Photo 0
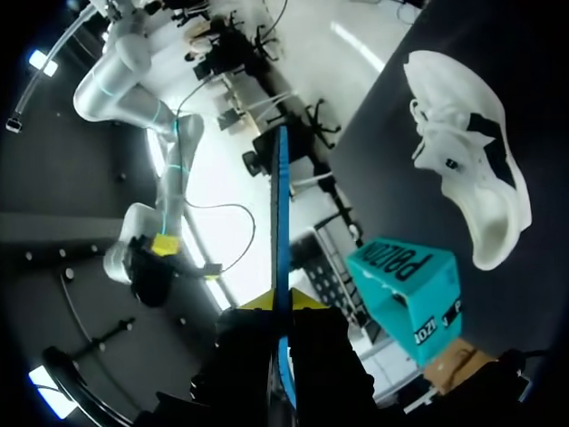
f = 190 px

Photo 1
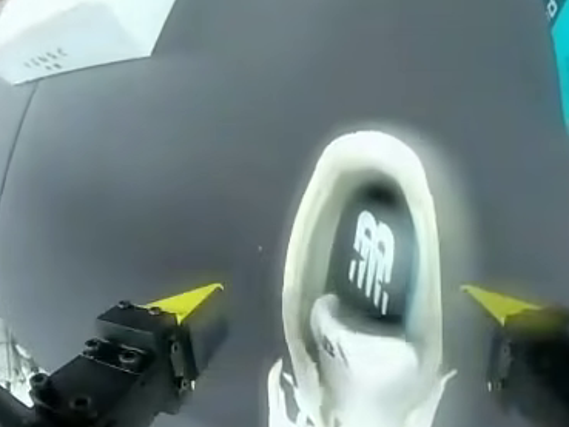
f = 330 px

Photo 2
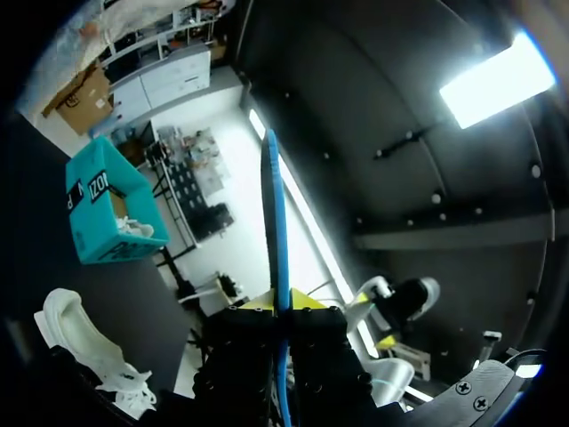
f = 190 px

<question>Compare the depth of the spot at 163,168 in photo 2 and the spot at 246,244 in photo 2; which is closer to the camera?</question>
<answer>the spot at 163,168 in photo 2</answer>
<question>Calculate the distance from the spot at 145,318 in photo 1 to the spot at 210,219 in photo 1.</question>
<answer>19cm</answer>
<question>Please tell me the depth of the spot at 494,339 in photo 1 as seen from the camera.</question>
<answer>7cm</answer>
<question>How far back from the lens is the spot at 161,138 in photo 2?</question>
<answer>270cm</answer>
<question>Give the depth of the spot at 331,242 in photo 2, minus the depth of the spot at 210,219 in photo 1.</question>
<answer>283cm</answer>
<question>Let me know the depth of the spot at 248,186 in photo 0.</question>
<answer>311cm</answer>
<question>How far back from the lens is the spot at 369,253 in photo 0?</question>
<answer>58cm</answer>
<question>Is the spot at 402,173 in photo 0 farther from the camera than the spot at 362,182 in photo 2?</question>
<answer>no</answer>
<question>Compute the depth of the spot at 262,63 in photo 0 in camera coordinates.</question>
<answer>255cm</answer>
